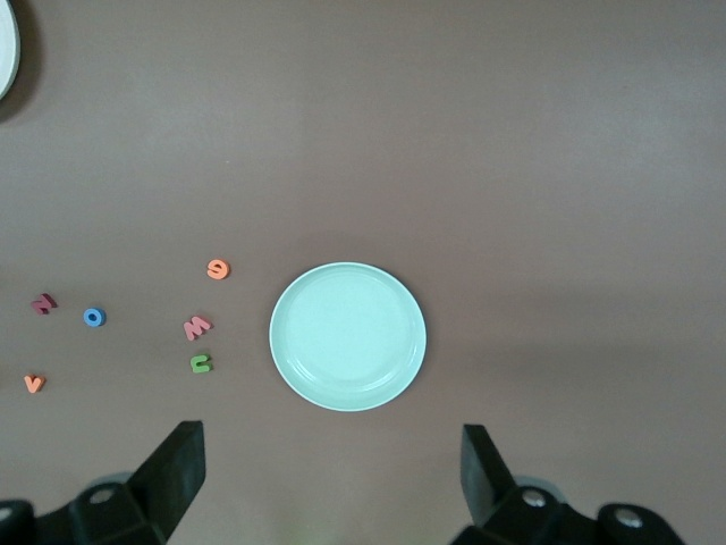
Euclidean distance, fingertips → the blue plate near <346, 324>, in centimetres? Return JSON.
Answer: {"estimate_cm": 40.8}
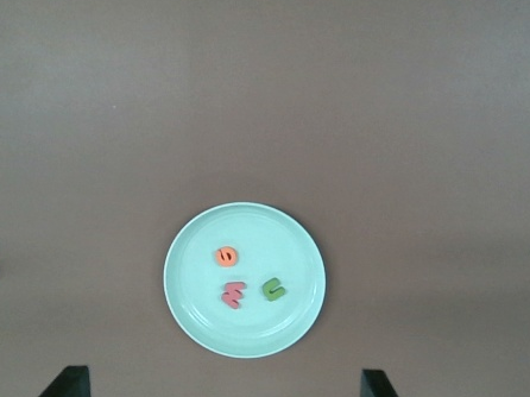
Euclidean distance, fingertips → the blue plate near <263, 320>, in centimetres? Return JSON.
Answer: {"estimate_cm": 43.3}
